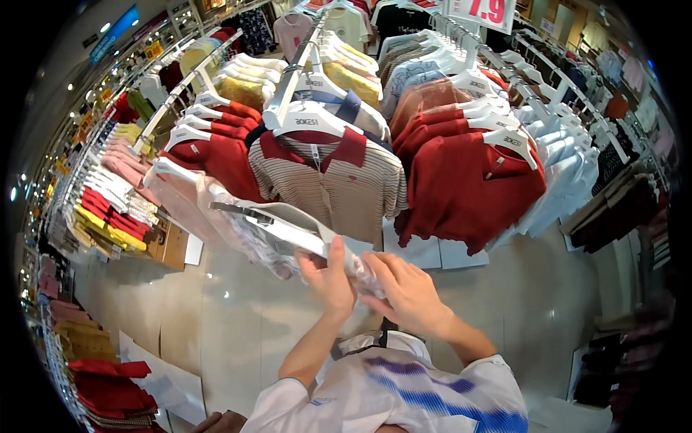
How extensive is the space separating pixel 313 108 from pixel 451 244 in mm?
1533

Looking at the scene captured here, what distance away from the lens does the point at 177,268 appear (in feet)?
5.075

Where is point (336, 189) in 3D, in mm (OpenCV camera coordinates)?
(-38, -88, 623)

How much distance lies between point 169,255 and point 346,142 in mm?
1956

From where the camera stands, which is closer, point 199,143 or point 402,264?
point 402,264

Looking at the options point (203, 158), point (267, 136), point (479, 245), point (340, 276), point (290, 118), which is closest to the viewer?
point (340, 276)

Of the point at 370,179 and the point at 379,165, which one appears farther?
the point at 370,179

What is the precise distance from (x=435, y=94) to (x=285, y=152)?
1.437ft

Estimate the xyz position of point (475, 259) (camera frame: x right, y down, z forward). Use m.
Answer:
(1.001, 0.310, 1.558)

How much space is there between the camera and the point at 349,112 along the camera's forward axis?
529 mm

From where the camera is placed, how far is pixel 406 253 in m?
1.691

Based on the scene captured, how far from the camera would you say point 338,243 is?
28.4 cm

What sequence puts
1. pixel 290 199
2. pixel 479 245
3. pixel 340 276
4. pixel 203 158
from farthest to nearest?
1. pixel 479 245
2. pixel 290 199
3. pixel 203 158
4. pixel 340 276

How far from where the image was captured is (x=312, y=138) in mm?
478

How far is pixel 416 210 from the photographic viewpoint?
2.096ft

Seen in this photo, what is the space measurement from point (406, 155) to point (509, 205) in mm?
395

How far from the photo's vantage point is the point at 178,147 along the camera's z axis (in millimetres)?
512

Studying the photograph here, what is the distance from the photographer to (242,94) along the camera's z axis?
621 mm

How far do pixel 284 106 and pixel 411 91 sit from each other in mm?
431

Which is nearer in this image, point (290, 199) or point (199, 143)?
point (199, 143)

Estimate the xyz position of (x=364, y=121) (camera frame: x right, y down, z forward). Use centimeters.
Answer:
(3.5, -25.7, 53.5)

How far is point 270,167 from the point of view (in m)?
0.589

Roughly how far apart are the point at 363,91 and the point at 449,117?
0.274 m
